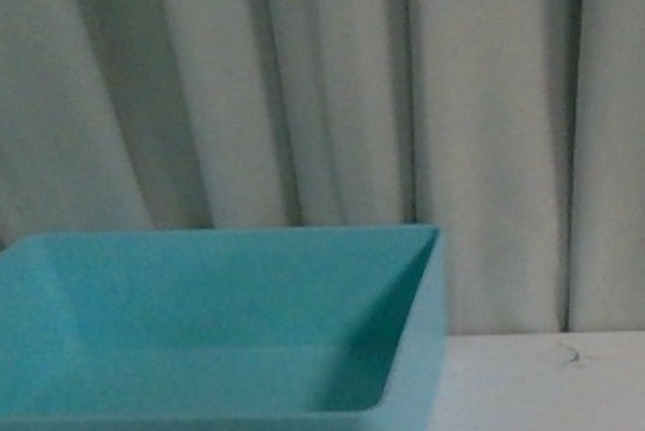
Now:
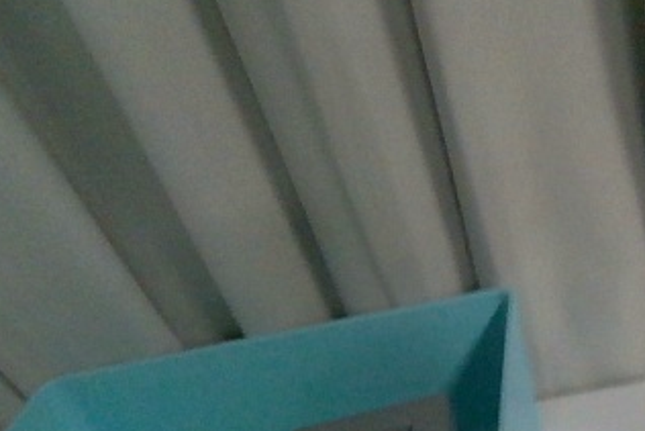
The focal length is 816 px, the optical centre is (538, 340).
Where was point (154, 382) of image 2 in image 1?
[124, 253]
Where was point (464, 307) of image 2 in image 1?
[401, 234]
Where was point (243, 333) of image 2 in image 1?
[213, 227]
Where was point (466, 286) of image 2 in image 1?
[406, 220]
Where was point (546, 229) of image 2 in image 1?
[478, 182]
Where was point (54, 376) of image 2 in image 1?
[34, 234]
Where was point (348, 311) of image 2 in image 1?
[304, 223]
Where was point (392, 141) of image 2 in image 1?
[372, 83]
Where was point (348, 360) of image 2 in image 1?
[296, 262]
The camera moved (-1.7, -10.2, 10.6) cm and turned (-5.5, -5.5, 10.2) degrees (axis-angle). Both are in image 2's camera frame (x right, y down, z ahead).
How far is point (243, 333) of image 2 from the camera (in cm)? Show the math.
In image 1: (213, 227)
Lens distortion: small
Corrected for the turn = (213, 227) rotated by (5.5, 5.5, -10.2) degrees = (275, 203)
Shift in y = 203 − 333 = -130 px
Pixels from centre = 203 − 340 = -137 px
Depth = (focal length × move down − pixels from centre × move ahead) ÷ shift = (816 × (-10.2) − (-137) × 10.6) ÷ (-130) = (-8323.2 − (-1452.2)) ÷ (-130) = -6871 ÷ (-130) = 52.9 cm
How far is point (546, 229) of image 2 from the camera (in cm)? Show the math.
In image 1: (478, 182)
Lens distortion: small
Corrected for the turn = (478, 182) rotated by (5.5, 5.5, -10.2) degrees = (521, 107)
Shift in y = 107 − 229 = -122 px
Pixels from centre = 107 − 340 = -233 px
Depth = (focal length × move down − pixels from centre × move ahead) ÷ shift = (816 × (-10.2) − (-233) × 10.6) ÷ (-122) = (-8323.2 − (-2469.8)) ÷ (-122) = -5853.4 ÷ (-122) = 48.0 cm
